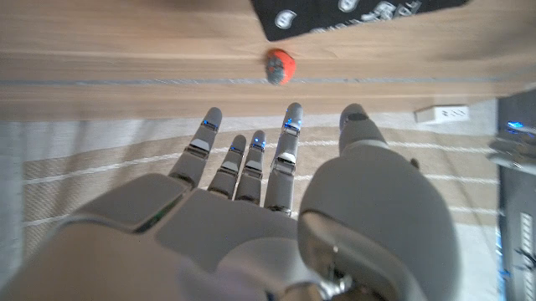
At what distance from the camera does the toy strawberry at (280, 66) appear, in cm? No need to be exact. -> Around 26 centimetres.
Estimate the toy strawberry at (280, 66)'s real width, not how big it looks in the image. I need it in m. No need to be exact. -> Approximately 0.05 metres.
